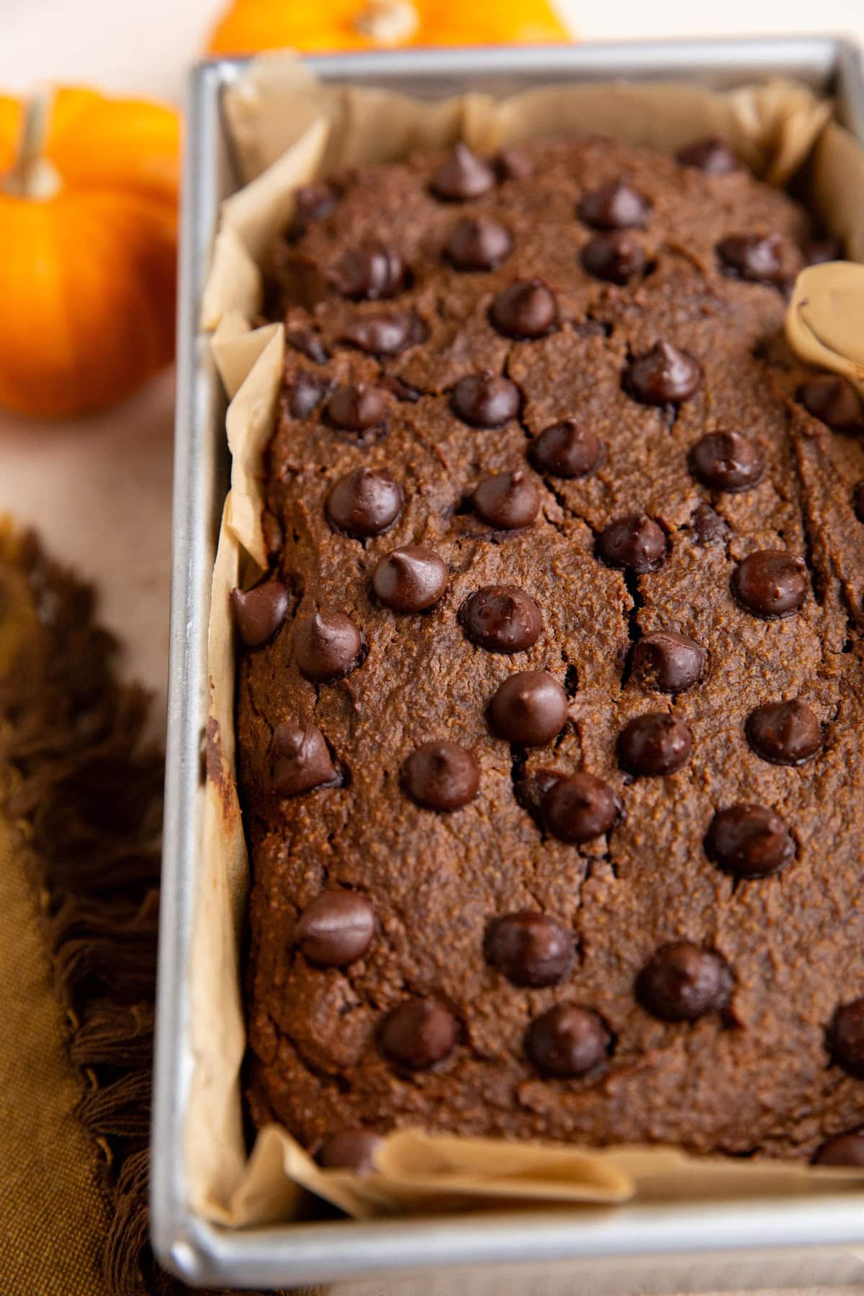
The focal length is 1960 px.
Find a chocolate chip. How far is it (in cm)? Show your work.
Pixel: (684, 983)
Endpoints: (636, 988), (731, 976)
Span in the image = sqrt((731 - 636)^2 + (988 - 976)^2) = 96 px
Real span ≈ 1.1 cm
Distance from the camera = focal length * real span / span in the image = 1960 * 1.1 / 96 = 22.5 cm
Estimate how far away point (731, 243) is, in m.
0.28
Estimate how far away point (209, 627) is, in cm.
25.0
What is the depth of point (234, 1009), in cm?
23.5
